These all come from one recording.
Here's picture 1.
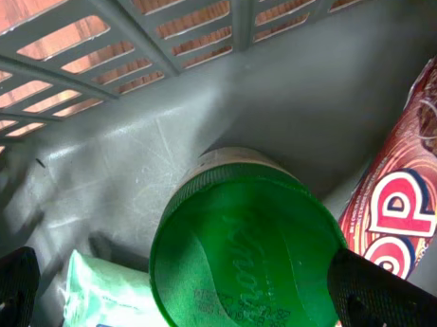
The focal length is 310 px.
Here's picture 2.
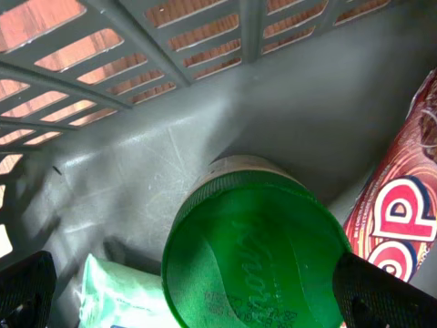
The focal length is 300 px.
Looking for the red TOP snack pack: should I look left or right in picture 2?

right

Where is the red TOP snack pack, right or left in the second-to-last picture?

right

